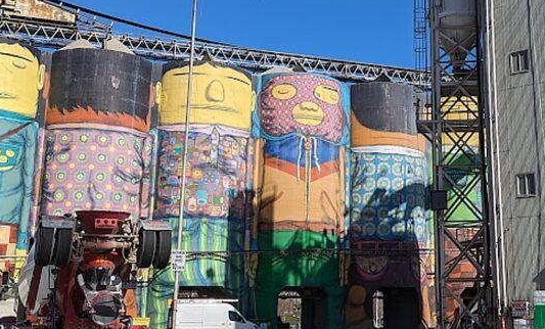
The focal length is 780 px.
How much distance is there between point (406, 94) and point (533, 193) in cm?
2349

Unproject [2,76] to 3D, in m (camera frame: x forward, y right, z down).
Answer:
(50.54, -16.63, -5.56)

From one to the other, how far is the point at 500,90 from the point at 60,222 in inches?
1069

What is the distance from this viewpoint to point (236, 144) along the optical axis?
175 ft

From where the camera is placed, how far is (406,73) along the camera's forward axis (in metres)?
65.8

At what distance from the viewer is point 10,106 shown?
5044 cm

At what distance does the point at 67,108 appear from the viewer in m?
51.3

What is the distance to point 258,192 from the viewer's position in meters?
54.3

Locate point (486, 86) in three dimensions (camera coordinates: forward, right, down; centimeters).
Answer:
(3901, 1093, -399)

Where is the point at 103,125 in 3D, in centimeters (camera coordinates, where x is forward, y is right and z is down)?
(5120, -1062, -255)

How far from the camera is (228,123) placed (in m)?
53.1

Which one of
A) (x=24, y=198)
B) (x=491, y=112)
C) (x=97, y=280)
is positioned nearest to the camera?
(x=97, y=280)

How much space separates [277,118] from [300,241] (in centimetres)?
877

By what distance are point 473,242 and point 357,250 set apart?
49.0 feet

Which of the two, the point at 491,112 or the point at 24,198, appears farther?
the point at 24,198

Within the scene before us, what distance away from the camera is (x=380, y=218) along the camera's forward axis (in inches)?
2209

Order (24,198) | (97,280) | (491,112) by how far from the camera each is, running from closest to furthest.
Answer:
(97,280), (491,112), (24,198)

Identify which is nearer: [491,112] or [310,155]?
[491,112]

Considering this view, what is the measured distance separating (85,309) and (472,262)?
27406mm

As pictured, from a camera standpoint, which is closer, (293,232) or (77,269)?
(77,269)

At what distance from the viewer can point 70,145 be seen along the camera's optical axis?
166 feet

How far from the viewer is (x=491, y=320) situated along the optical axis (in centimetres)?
3695

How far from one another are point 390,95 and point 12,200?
2666 cm
